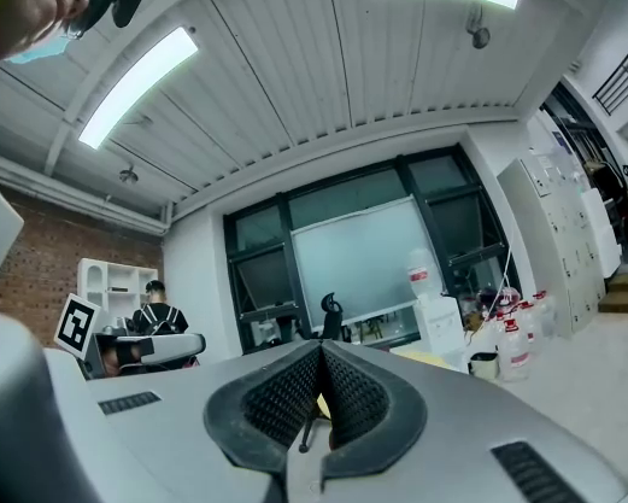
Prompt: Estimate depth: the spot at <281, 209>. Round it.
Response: Approximately 226 centimeters.

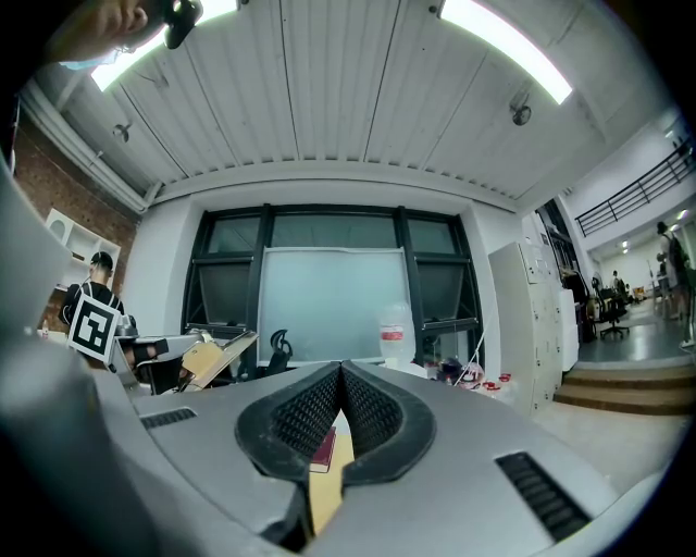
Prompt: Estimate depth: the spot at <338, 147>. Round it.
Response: Approximately 139 centimeters.

